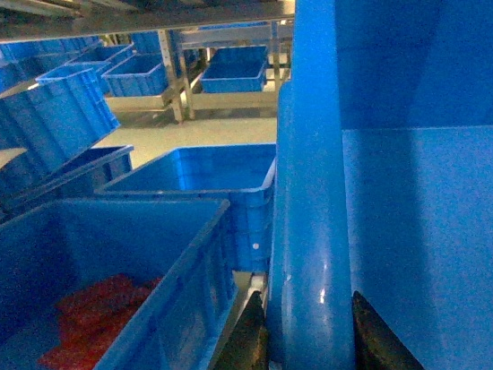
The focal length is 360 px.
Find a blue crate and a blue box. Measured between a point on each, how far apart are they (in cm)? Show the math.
Blue crate: pixel (63, 246), depth ≈ 62.5 cm
Blue box: pixel (58, 118), depth ≈ 78.7 cm
Difference in the image plane ≈ 29.2 cm
Depth difference = 78.7 - 62.5 = 16.2 cm
Distance = sqrt(difference in the image plane^2 + depth difference^2) = sqrt(29.2^2 + 16.2^2) = 33.4 cm
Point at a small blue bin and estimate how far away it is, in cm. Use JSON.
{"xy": [99, 166], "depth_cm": 88.5}
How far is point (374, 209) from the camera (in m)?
0.257
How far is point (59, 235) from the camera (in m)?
0.617
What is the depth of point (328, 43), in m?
0.122
